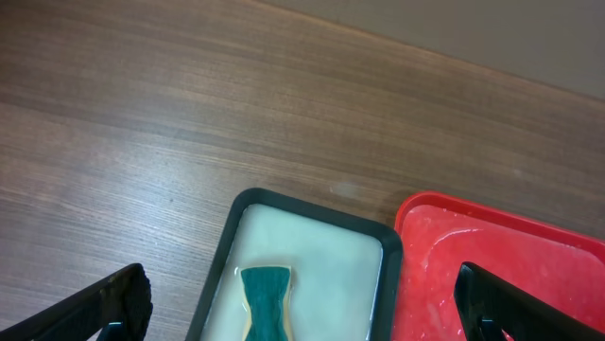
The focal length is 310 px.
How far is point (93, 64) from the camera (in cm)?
40.7
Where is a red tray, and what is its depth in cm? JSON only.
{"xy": [455, 231], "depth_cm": 37.6}
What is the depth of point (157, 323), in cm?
31.0
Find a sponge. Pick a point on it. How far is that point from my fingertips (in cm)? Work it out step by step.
Where the fingertips would meet: at (299, 279), depth ~ 9.5 cm
Sponge: at (266, 279), depth ~ 30.6 cm
Forward = object depth - fingertip depth = 30.6 - 9.5 = 21.1 cm
Right of the fingertips ~ -3.6 cm
Down from the fingertips ~ 7.5 cm
Straight-line distance = sqrt(forward**2 + right**2 + down**2) = sqrt(21.1**2 + (-3.6)**2 + 7.5**2) = 22.7 cm
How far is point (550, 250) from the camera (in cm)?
38.1
